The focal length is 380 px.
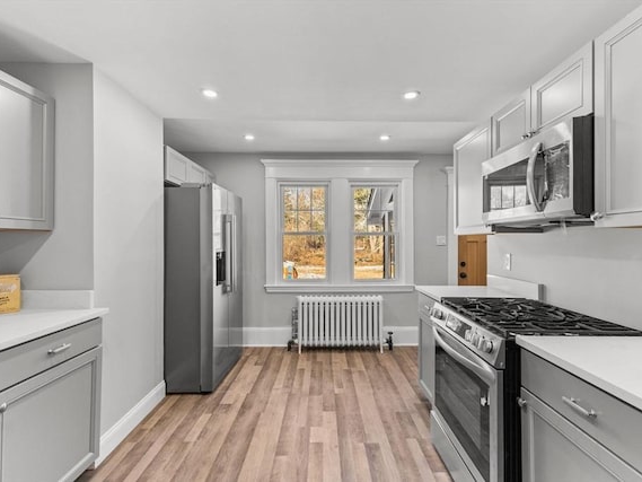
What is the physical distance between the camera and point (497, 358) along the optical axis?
5.12ft

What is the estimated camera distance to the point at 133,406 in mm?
2750

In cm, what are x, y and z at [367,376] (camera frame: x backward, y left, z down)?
(-372, -45, 132)

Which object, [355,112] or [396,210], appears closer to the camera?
[355,112]

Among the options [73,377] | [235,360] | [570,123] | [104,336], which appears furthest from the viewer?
[235,360]

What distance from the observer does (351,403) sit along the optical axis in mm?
3108

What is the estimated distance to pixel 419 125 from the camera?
3.72 m

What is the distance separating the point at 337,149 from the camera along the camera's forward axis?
464 centimetres

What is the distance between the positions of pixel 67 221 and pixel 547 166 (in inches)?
102

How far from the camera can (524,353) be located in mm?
1522

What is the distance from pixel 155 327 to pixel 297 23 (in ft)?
8.16

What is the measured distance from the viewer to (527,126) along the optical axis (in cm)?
208

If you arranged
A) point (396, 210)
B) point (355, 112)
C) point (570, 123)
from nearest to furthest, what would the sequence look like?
point (570, 123), point (355, 112), point (396, 210)

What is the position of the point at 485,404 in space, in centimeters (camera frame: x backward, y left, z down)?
(-164, -71, 71)

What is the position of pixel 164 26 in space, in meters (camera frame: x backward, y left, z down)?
(-1.86, 0.75, -1.03)

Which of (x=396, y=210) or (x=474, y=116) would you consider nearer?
(x=474, y=116)

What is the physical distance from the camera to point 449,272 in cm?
487

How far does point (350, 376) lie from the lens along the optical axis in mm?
3730

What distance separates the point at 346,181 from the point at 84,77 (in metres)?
3.07

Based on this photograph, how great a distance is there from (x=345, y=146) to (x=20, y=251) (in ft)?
10.6

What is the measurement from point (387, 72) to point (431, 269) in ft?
10.1

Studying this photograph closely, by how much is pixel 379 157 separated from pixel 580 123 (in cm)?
332

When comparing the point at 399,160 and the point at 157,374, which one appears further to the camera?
the point at 399,160
